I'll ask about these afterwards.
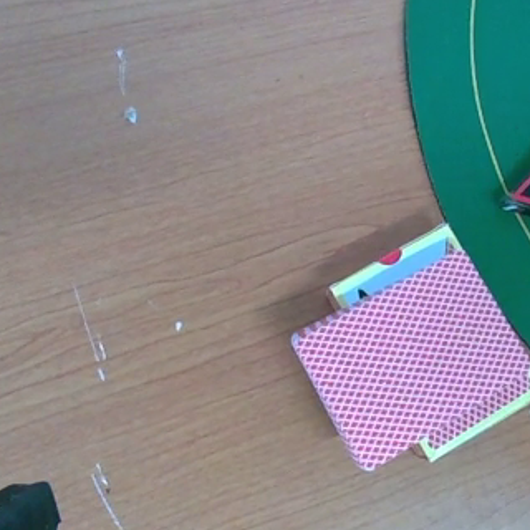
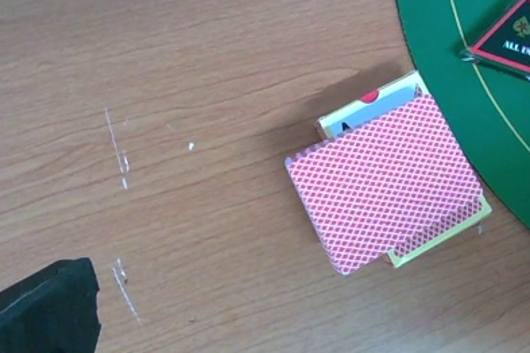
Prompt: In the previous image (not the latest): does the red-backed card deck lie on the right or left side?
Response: Right.

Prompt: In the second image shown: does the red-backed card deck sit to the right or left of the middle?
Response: Right.

